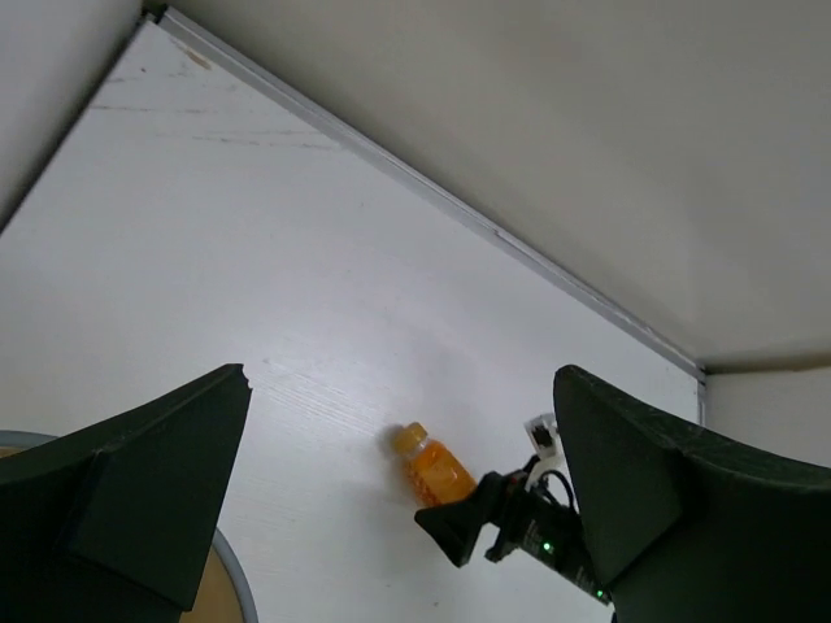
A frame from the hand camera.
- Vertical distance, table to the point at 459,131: 8.8 centimeters
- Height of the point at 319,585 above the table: 0.0 centimeters
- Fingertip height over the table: 38.9 centimeters
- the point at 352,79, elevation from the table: 5.1 centimeters
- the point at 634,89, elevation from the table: 27.7 centimeters
